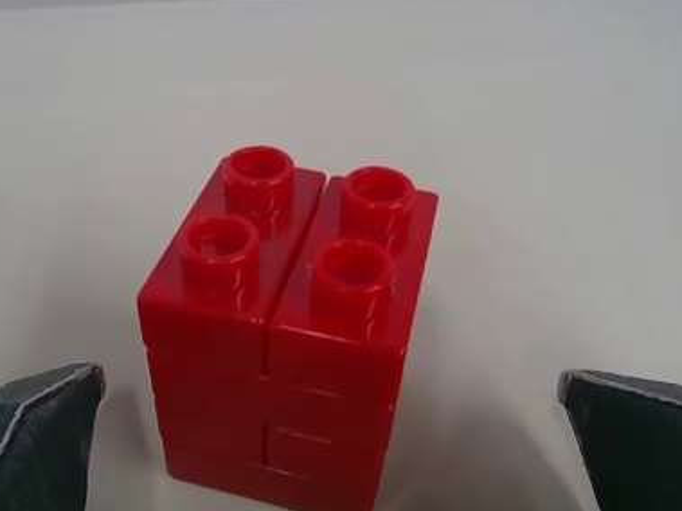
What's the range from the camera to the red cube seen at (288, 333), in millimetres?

around 80 millimeters

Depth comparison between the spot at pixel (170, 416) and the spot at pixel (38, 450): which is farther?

the spot at pixel (170, 416)

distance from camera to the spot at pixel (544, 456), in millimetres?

around 110 millimeters

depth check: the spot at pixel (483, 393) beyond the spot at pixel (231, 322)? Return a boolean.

true

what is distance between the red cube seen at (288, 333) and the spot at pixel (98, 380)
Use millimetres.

around 30 millimeters

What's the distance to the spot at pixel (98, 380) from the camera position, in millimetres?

around 92 millimeters

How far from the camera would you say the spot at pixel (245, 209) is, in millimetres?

around 91 millimeters

